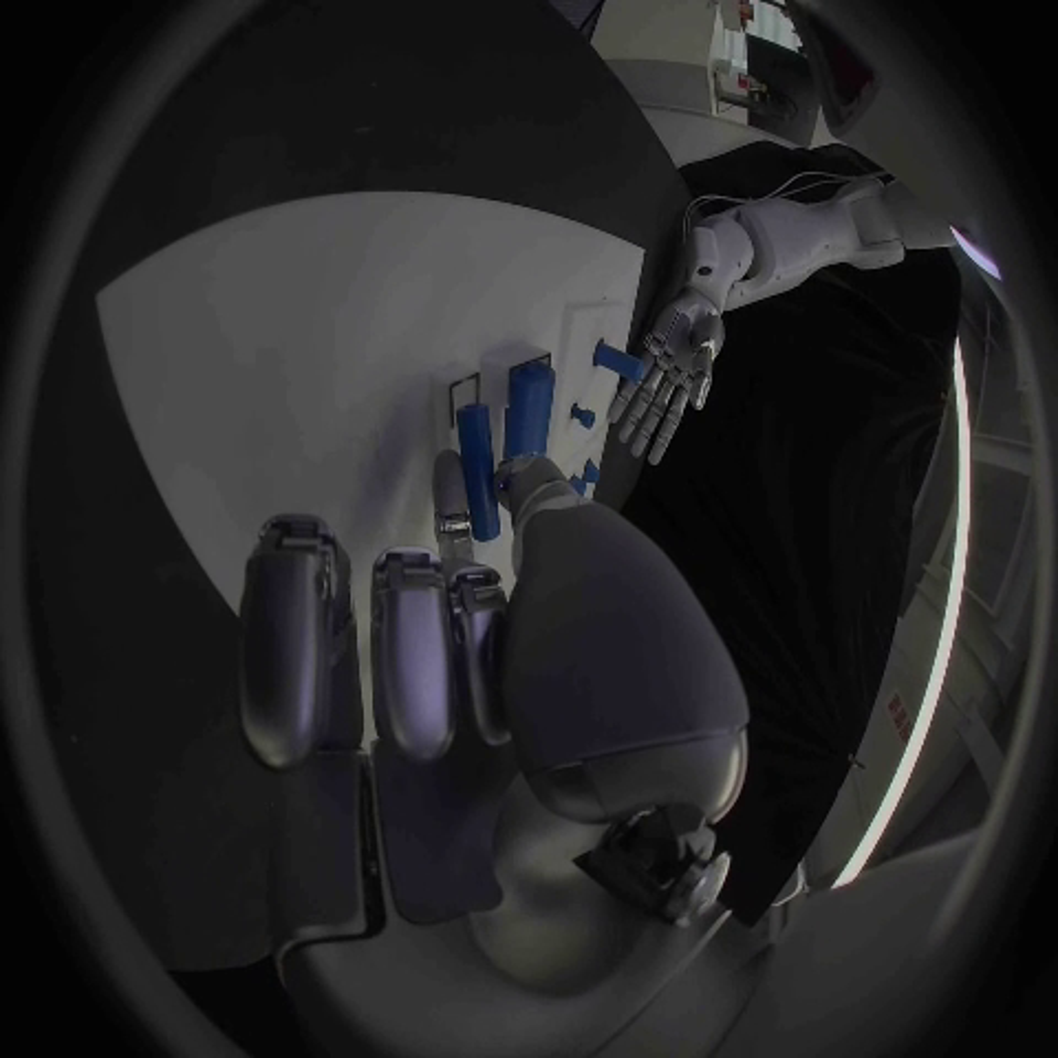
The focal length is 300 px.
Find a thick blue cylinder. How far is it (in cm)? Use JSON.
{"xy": [530, 395], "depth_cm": 15.2}
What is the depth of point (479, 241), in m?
0.118
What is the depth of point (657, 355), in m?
0.350
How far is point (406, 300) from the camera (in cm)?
10.4
